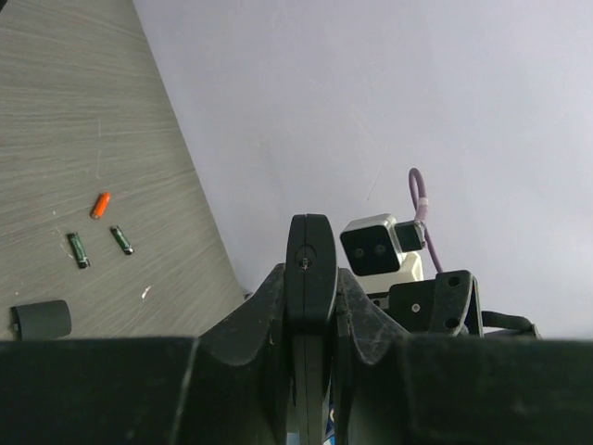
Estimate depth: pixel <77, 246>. It's roughly 47.4 cm from the lens.
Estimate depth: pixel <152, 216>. It's roughly 63.4 cm from the lens.
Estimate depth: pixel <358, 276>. It's roughly 32.0 cm from the lens.
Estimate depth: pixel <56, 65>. It's roughly 52.6 cm from the lens.
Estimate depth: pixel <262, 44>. It's roughly 75.6 cm from the lens.
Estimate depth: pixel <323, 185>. It's roughly 80.7 cm from the lens.
